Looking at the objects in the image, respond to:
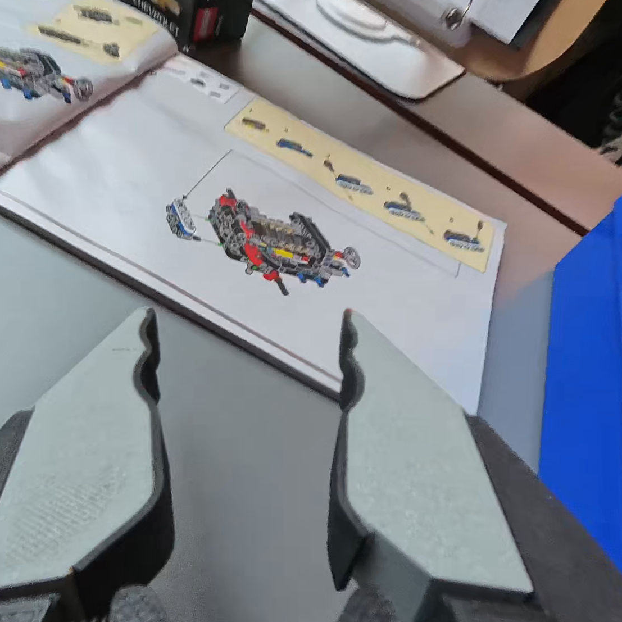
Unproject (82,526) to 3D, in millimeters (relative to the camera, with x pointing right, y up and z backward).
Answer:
(-35, -33, -62)

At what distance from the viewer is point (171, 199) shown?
0.779 ft

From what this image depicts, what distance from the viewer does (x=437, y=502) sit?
0.074 meters

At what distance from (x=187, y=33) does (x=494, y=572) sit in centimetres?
36.6

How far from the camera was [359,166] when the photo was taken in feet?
1.077

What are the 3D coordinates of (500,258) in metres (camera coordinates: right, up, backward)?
(0.120, 0.033, -0.322)

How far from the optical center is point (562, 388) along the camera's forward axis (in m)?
0.252

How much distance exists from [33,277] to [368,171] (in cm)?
22.8

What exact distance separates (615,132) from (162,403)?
1777 millimetres

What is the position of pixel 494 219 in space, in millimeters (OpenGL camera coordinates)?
(123, 61, -344)

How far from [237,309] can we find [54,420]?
0.436 ft

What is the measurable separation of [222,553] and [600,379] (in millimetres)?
188

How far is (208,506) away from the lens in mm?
156

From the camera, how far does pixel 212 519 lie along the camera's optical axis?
154 millimetres

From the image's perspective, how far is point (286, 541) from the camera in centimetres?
16.0

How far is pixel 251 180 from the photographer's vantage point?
27.3 cm

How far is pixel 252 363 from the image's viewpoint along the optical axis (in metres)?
0.202
